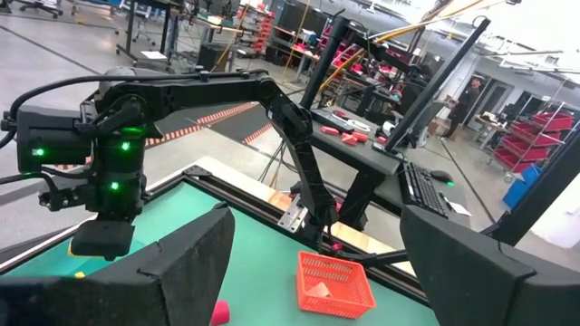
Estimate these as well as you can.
Tell me the distance between the spot at column 140, row 177 and the spot at column 489, row 67. Answer in centimetres. Leave out the unit.
576.7

What is the Euclidean distance between the spot at column 372, row 154 and the spot at column 533, row 158 (centimetres)? Leave out the unit.
516.3

Range to the spot at column 489, row 67 (centimetres)? Leave out the unit.
474.5

I want to know how far the spot at column 334, row 174 is from the camera. Answer in centimetres. Leave out the unit.
315.2

Of the two, the spot at column 140, row 177 and the spot at column 372, row 154, which one is farther back?
spot at column 372, row 154

depth from camera for the spot at column 147, row 216
Answer in centimetres. Leave out the unit.
63.8

Given the spot at column 488, row 255 and the spot at column 533, row 158, return the one farther from the camera.
spot at column 533, row 158

